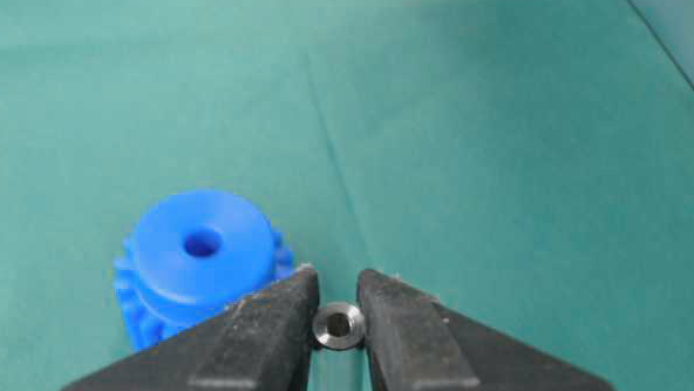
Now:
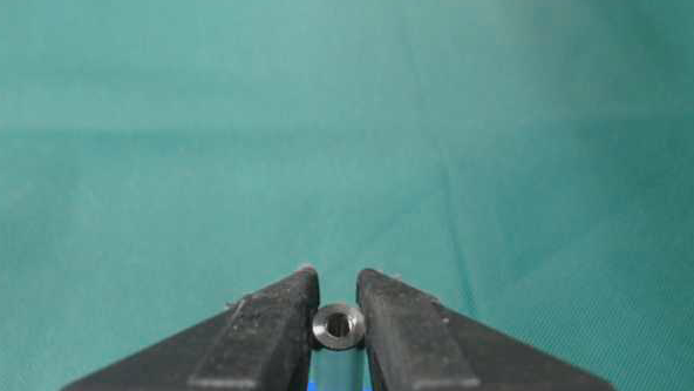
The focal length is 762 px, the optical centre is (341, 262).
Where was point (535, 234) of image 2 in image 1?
[385, 94]
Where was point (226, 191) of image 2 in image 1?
[115, 86]
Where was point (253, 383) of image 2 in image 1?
on the gripper
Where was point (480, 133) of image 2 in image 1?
[336, 22]
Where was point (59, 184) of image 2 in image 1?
out of view
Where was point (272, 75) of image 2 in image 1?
out of view
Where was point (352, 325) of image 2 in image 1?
moved
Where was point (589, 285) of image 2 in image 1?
[431, 128]
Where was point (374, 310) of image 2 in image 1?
on the gripper
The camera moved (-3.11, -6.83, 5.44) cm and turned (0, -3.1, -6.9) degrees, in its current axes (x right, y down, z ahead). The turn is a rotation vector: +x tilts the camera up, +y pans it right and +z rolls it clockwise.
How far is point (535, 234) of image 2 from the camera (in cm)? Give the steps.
Match in image 1: (385, 94)
Lens distortion: small
Without the rotation = (385, 94) rotated by (0, 3.1, 6.9) degrees = (446, 102)
Parallax in y = 102 - 234 = -132 px
Pixels from centre = 102 - 262 = -160 px
Depth = (focal length * move down - pixels from centre * move ahead) / parallax = (762 * (-6.83) - (-160) * 5.44) / (-132) = (-5204.46 - (-870.4)) / (-132) = -4334.06 / (-132) = 32.8 cm
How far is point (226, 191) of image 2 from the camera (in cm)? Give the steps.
Match in image 1: (115, 86)
Lens distortion: small
Without the rotation = (115, 86) rotated by (0, 3.1, 6.9) degrees = (181, 65)
Parallax in y = 65 - 191 = -126 px
Pixels from centre = 65 - 262 = -197 px
Depth = (focal length * move down - pixels from centre * move ahead) / parallax = (762 * (-6.83) - (-197) * 5.44) / (-126) = (-5204.46 - (-1071.68)) / (-126) = -4132.78 / (-126) = 32.8 cm
